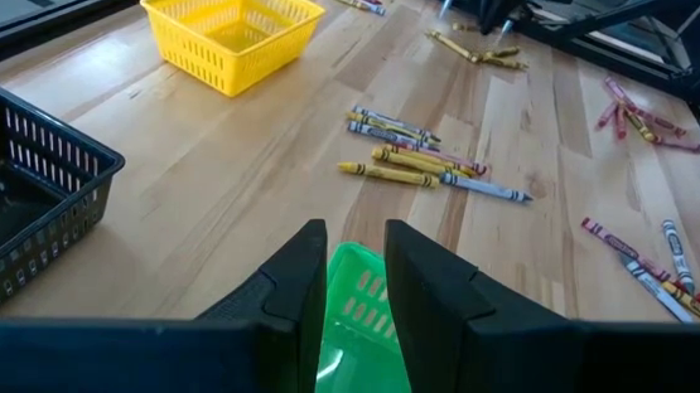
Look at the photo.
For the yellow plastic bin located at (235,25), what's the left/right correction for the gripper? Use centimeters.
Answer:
Left 11.2cm.
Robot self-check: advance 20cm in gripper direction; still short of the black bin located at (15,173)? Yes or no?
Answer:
No.
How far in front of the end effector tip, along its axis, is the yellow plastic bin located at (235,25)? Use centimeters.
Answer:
39.9cm.
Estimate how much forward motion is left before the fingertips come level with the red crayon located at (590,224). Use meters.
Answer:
0.238m.
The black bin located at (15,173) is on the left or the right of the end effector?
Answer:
Left.
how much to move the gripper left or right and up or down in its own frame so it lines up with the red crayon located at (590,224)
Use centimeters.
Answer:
Right 23.6cm, then down 12.0cm.
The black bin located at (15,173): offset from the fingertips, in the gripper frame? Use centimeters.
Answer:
Left 21.4cm, then down 3.8cm, then forward 15.4cm.
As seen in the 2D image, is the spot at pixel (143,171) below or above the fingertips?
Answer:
Above.
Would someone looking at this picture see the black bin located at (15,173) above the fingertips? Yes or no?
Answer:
Yes.
